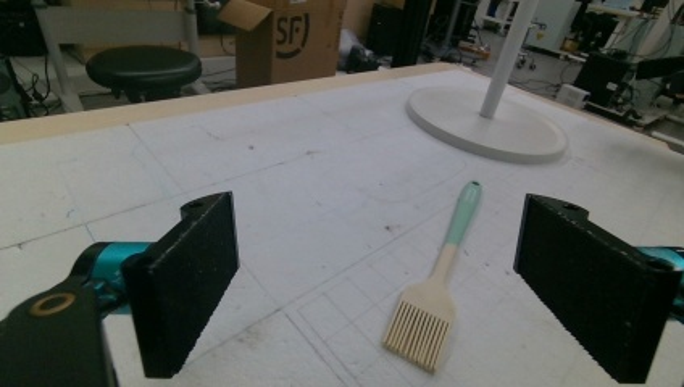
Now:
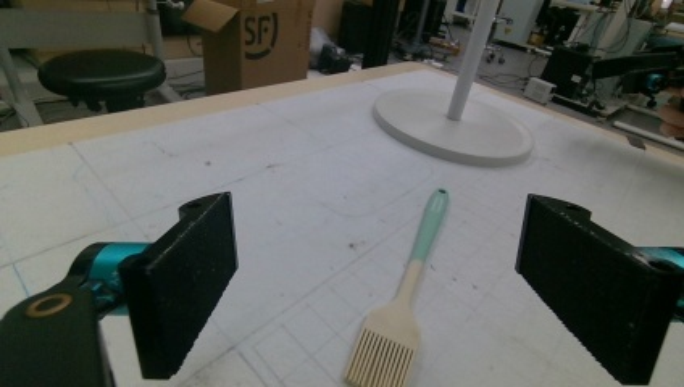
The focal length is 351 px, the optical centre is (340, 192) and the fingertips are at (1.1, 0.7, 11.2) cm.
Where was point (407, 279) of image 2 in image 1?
[441, 261]
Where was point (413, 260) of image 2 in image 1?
[447, 245]
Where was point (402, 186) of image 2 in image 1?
[436, 176]
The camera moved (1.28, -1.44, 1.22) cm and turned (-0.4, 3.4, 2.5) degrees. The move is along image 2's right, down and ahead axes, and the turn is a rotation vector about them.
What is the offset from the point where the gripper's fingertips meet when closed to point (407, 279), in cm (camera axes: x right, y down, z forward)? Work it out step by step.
Same point in image 1: (441, 261)
Lens distortion: small
Without the rotation = (441, 261) rotated by (0.4, -3.4, -2.5) degrees = (421, 253)
Shift in y = 253 - 279 = -26 px
Pixels from centre = 253 - 192 = 61 px
Depth = (focal length * move down - pixels from centre * move ahead) / shift = (351 * (-1.44) - 61 * 1.22) / (-26) = (-505.44 - 74.42) / (-26) = -579.86 / (-26) = 22.3 cm
Right of the camera = (x - centre x) * depth / focal length = (407 - 340) * 22.3 / 351 = 4.3 cm
Down from the camera = (y - centre y) * depth / focal length = (279 - 192) * 22.3 / 351 = 5.5 cm
Offset = (right, down, depth) - fingertips = (4.3, 5.5, 22.3) - (1.1, 0.7, 11.2) = (3.2, 4.8, 11.1) cm
Between the fingers? no
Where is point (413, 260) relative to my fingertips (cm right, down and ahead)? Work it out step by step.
Same point in image 1: (447, 245)
Lens distortion: small
Without the rotation = (447, 245) rotated by (0.4, -3.4, -2.5) degrees = (427, 237)
Shift in y = 237 - 260 = -23 px
Pixels from centre = 237 - 192 = 45 px
Depth = (focal length * move down - pixels from centre * move ahead) / shift = (351 * (-1.44) - 45 * 1.22) / (-23) = (-505.44 - 54.9) / (-23) = -560.34 / (-23) = 24.4 cm
Right of the camera = (x - centre x) * depth / focal length = (413 - 340) * 24.4 / 351 = 5.1 cm
Down from the camera = (y - centre y) * depth / focal length = (260 - 192) * 24.4 / 351 = 4.7 cm
Offset = (right, down, depth) - fingertips = (5.1, 4.7, 24.4) - (1.1, 0.7, 11.2) = (4.0, 4.0, 13.2) cm
Between the fingers? no
